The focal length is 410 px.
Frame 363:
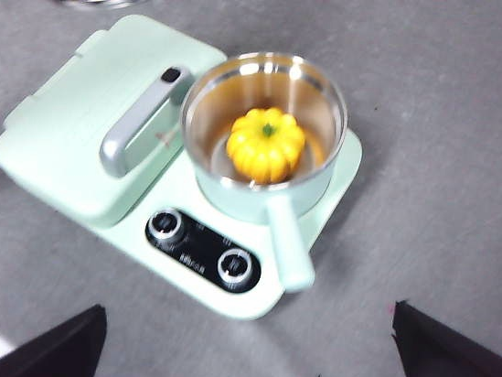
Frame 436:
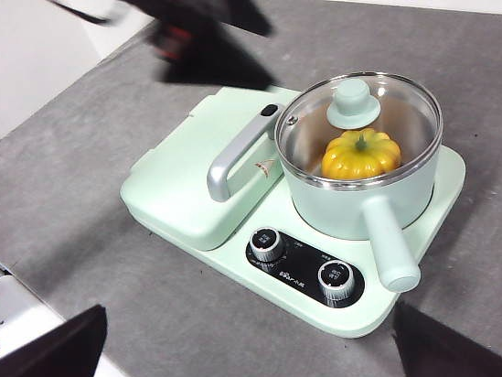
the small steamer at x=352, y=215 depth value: 39 centimeters
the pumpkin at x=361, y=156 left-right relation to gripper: right
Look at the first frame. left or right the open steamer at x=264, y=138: right
